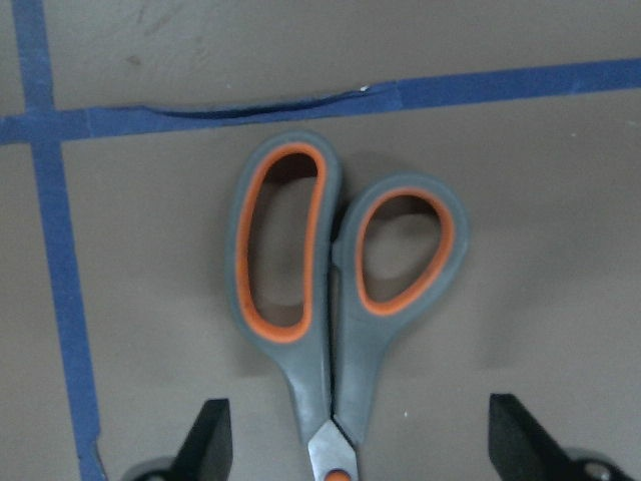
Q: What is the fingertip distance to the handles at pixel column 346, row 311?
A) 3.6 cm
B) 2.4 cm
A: A
